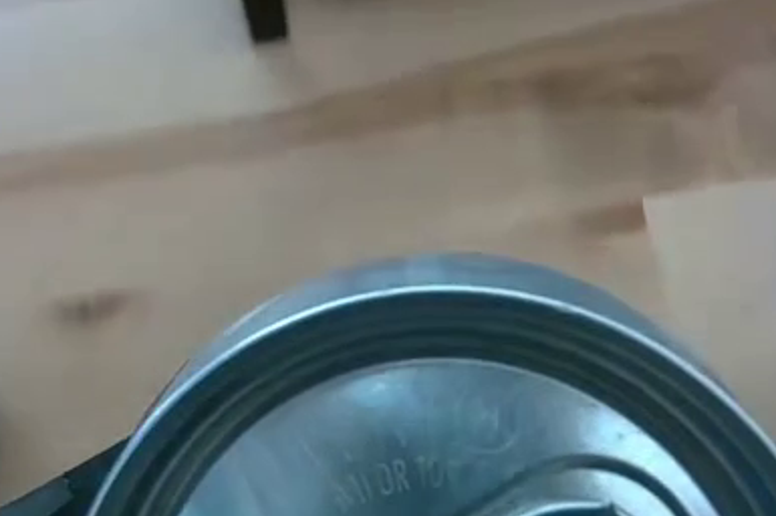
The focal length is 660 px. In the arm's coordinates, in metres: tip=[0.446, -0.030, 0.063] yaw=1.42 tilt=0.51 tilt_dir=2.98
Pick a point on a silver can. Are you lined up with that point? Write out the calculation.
Silver can: at (446, 488)
Going straight down, the gripper lands at: (444, 426)
Offset right in the image ≈ -0.004 m
Offset up in the image ≈ -0.005 m
Image right, in the arm's axes = (cos(yaw), sin(yaw)) = (cos(1.42), sin(1.42)) = (0.150, 0.989)
Image up, in the arm's axes = (-sin(yaw), cos(yaw)) = (-0.989, 0.150)
Move = offset right × image right + offset up × image up = -0.004 × (0.150, 0.989) + (-0.005) × (-0.989, 0.150) = (0.004, -0.005) m
Goal = tip + move = (0.446, -0.030) + (0.004, -0.005) = (0.450, -0.035) m
Length of the move = √(0.004² + (-0.005)²) = 0.006 m
Lined up (within 0.02 m)? 0.006 < 0.02, so yes
